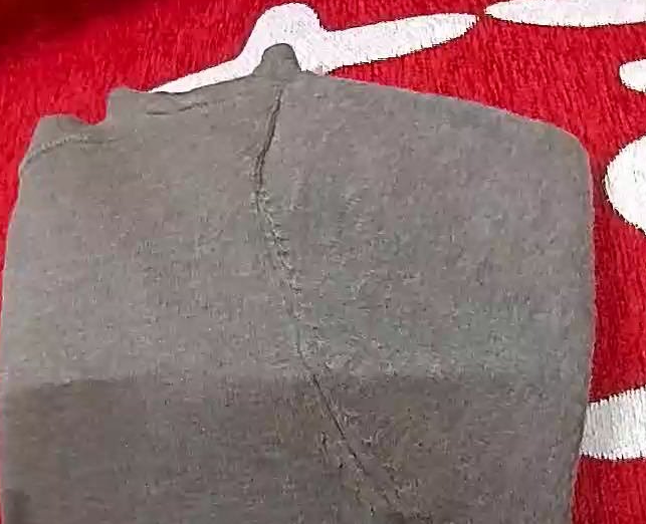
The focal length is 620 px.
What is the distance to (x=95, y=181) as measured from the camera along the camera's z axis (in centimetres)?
25.2

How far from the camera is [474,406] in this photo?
16.8 cm

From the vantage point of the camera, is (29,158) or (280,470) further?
(29,158)

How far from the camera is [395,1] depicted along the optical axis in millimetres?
284

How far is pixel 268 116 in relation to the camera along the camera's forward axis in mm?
227

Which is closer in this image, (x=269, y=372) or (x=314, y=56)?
(x=269, y=372)

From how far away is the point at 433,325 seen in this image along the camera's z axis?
0.589ft

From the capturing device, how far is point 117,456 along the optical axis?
20.2 cm

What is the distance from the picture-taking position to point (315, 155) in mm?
213

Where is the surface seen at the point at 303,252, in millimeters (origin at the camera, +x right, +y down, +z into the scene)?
(-6, -3, 200)

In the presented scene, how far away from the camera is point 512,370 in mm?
168

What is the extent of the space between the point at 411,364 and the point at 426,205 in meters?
0.05

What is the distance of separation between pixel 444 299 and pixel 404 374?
2.5 centimetres

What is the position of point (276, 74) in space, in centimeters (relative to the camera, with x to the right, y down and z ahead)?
(-2.1, -7.5, 24.3)

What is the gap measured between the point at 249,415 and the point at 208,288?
0.05 metres

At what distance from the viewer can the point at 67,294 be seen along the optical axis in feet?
0.76

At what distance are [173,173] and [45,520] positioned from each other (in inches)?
5.49

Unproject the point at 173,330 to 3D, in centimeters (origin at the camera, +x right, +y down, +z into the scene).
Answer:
(-5.2, 2.2, 20.8)

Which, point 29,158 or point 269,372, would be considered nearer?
point 269,372

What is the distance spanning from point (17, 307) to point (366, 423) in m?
0.16

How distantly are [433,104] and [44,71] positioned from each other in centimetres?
28.9
